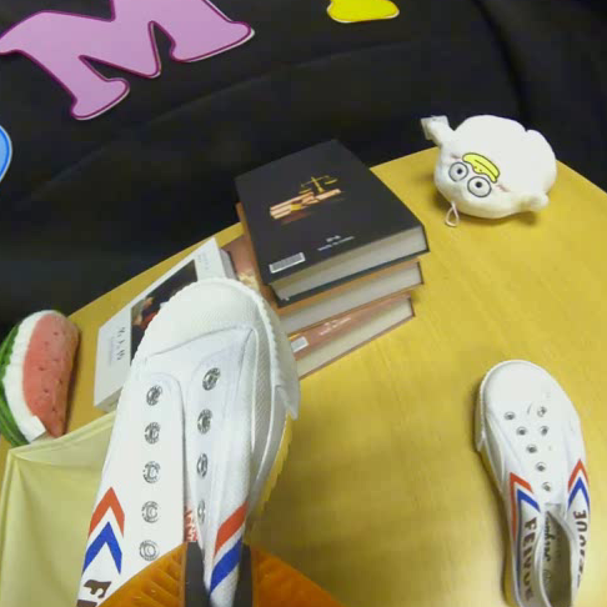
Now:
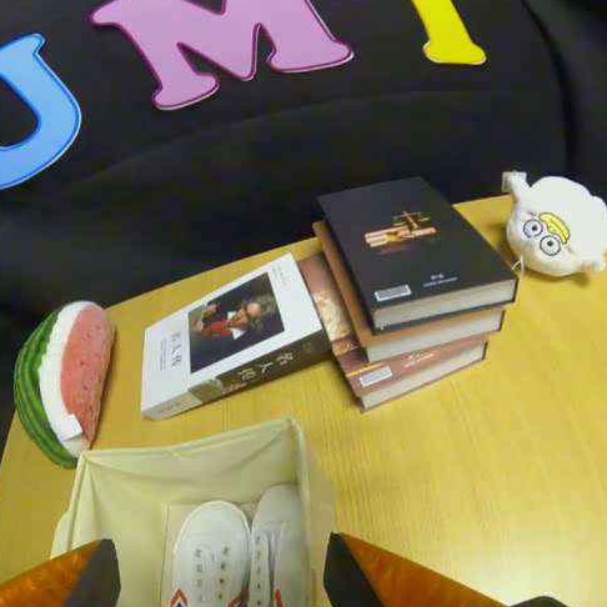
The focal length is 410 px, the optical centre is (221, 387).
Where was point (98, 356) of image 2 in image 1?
[56, 360]
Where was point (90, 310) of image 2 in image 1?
[48, 318]
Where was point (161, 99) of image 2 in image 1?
[78, 110]
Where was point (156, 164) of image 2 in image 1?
[88, 172]
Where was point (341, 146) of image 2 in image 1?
[264, 124]
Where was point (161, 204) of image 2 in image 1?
[102, 208]
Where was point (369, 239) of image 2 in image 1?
[273, 211]
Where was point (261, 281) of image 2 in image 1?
[189, 269]
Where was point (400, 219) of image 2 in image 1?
[307, 185]
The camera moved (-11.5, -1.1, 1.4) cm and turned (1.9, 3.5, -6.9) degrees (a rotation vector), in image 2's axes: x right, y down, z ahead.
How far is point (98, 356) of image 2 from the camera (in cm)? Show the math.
Match in image 1: (56, 360)
Lens distortion: too large to triangulate
Depth: about 62.3 cm
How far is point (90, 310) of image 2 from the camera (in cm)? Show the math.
Match in image 1: (48, 318)
Lens distortion: too large to triangulate
Depth: about 65.2 cm
